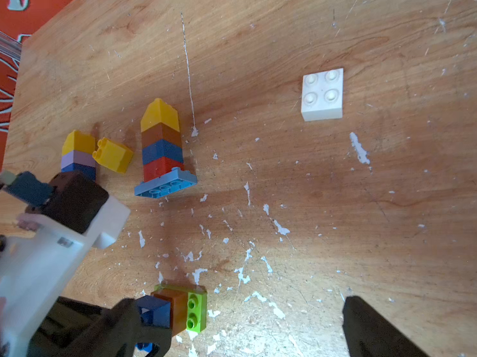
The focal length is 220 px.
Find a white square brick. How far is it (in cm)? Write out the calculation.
Position in the image: (322, 84)
Edges: (302, 94), (342, 95)
Size in the image = √((342 - 302)² + (95 - 94)²) = 40 px
True size ≈ 3.2 cm
Depth = focal length · true size / size in the image = 220 · 3.2 / 40 = 17.6 cm
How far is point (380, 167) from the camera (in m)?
0.170
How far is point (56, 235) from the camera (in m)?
0.124
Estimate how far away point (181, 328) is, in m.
0.204
